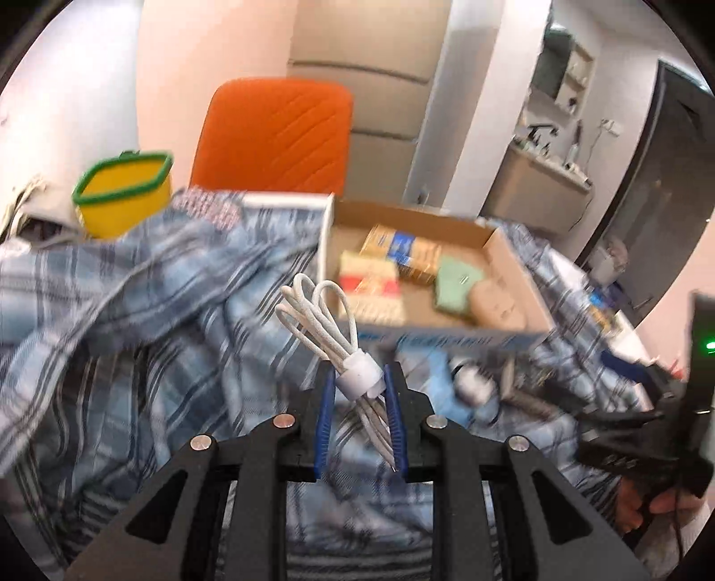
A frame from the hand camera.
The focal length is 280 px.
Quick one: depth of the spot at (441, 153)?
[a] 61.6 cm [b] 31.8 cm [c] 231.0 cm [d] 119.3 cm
[d]
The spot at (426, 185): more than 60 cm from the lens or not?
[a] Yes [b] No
[a]
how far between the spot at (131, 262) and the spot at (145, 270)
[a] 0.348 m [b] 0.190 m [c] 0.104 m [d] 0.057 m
[d]
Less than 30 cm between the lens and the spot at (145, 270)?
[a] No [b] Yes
[b]
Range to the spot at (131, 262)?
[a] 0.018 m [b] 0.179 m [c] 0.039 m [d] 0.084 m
[b]
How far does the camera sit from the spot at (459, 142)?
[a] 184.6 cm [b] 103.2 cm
[b]
